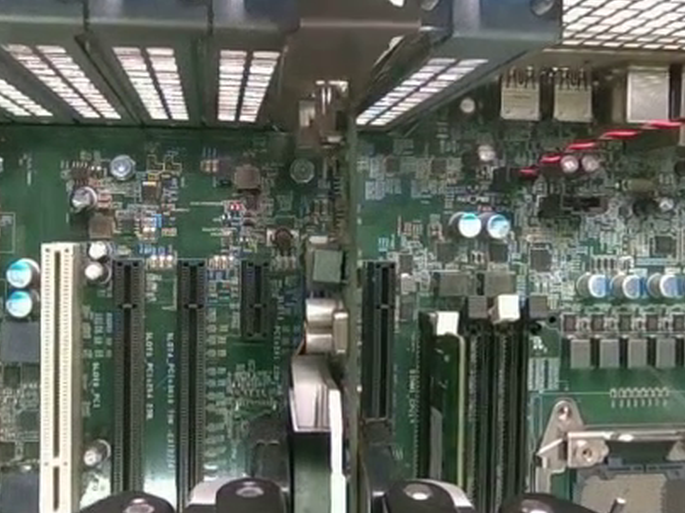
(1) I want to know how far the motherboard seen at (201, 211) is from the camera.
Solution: The depth is 21.5 cm.
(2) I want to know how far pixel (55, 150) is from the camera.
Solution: The depth is 20.6 cm.
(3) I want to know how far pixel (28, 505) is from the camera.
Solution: The depth is 20.4 cm.
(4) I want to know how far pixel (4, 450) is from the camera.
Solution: The depth is 20.5 cm.
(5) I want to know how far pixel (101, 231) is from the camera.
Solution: The depth is 20.9 cm.
